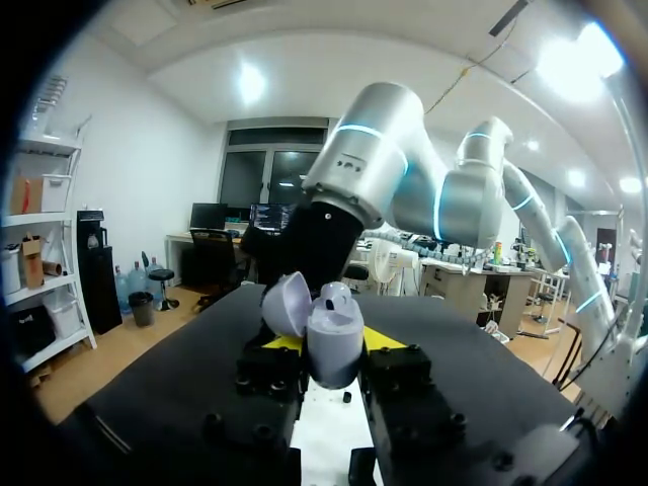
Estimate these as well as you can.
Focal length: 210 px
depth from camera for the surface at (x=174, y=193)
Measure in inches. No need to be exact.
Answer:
84 in
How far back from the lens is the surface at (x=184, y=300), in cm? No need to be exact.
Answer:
196 cm
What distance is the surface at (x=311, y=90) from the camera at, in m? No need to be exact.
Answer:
2.00 m
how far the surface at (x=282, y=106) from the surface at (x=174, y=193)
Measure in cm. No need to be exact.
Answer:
186 cm
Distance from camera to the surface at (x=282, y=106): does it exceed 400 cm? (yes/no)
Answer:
no
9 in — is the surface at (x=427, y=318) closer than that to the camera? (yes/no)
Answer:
no
